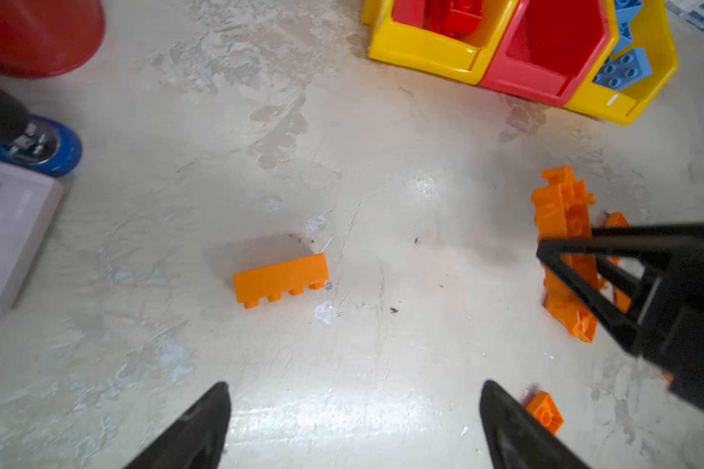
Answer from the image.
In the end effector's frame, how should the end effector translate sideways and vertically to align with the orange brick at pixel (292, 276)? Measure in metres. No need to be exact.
Left: 0.04 metres, down: 0.02 metres.
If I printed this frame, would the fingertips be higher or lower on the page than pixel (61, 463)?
Higher.
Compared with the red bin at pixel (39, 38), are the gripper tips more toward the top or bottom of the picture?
Bottom.
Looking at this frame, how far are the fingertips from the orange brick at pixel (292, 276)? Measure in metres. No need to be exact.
0.11 metres.
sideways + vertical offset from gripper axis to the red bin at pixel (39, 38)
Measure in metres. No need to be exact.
Left: 0.19 metres, up: 0.11 metres.
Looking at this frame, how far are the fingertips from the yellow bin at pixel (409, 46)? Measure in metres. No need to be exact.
0.26 metres.
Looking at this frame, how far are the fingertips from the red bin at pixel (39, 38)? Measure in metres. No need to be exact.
0.26 metres.
